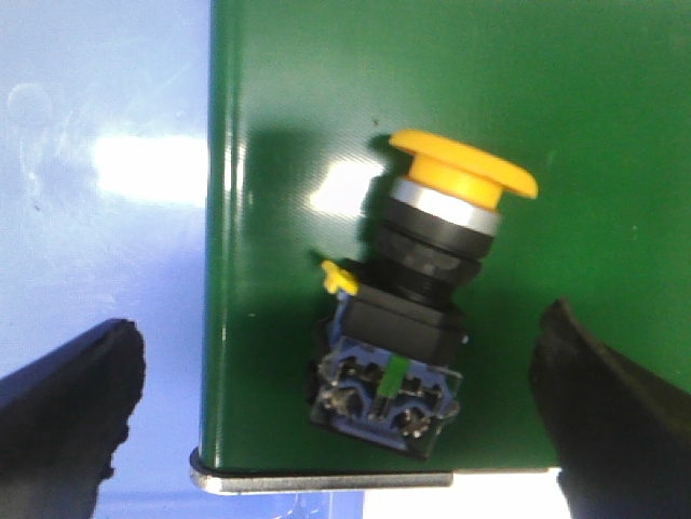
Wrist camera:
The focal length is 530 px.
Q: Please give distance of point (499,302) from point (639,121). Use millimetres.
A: 67 millimetres
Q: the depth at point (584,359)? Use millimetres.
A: 94 millimetres
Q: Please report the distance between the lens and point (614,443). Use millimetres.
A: 84 millimetres
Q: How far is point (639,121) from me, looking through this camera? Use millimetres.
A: 157 millimetres
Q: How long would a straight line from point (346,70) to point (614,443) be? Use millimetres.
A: 108 millimetres
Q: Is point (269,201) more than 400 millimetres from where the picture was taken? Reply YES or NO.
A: NO
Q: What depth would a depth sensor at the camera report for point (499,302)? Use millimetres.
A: 160 millimetres
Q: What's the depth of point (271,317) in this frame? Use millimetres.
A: 153 millimetres
